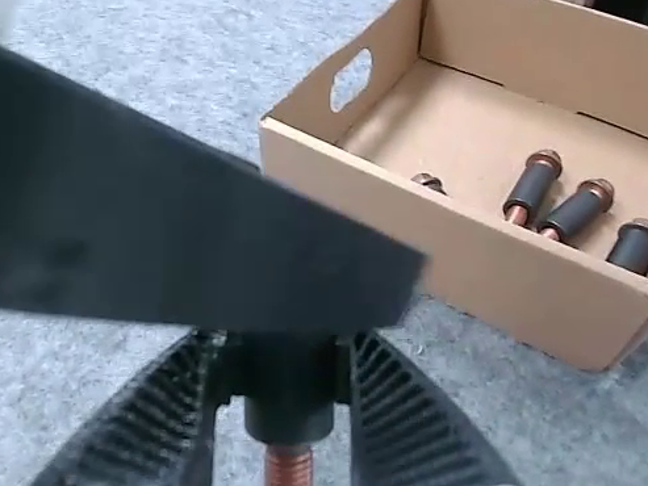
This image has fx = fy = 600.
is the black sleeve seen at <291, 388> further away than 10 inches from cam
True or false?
false

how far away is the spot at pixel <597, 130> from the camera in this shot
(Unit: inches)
14.2 inches

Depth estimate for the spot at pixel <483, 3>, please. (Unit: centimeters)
37.1 centimeters

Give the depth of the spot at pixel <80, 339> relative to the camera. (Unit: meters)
0.289 meters

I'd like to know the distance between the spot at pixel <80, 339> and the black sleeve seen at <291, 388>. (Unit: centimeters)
20.1 centimeters

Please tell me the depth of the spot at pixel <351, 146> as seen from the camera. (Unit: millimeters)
358 millimeters

